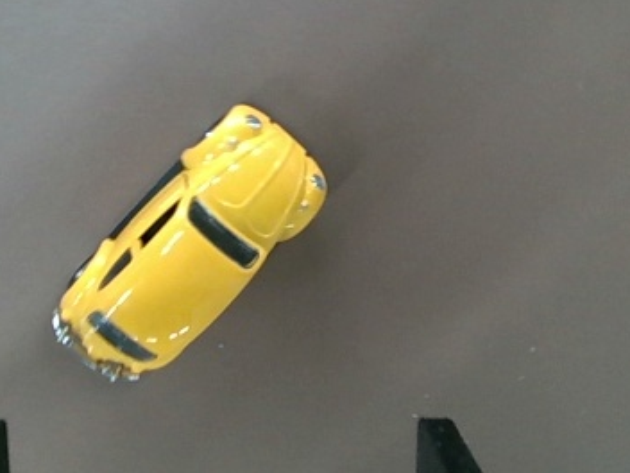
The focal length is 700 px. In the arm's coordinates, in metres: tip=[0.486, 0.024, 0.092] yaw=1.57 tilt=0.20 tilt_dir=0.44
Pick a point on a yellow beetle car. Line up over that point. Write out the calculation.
Yellow beetle car: at (190, 246)
Where the gripper would land: (208, 306)
Gap right in the picture ≈ -0.005 m
Gap up in the picture ≈ 0.021 m
Picture right, in the arm's axes = (cos(yaw), sin(yaw)) = (cos(1.57), sin(1.57)) = (0.001, 1.000)
Picture up, in the arm's axes = (-sin(yaw), cos(yaw)) = (-1.000, 0.001)
Move = gap right × picture right + gap up × picture up = -0.005 × (0.001, 1.000) + 0.021 × (-1.000, 0.001) = (-0.021, -0.005) m
Target = tip + move = (0.486, 0.024) + (-0.021, -0.005) = (0.465, 0.019) m
Distance to move = √((-0.021)² + (-0.005)²) = 0.022 m
Lined up to begin with (within 0.02 m)? 0.022 ≥ 0.02, so no
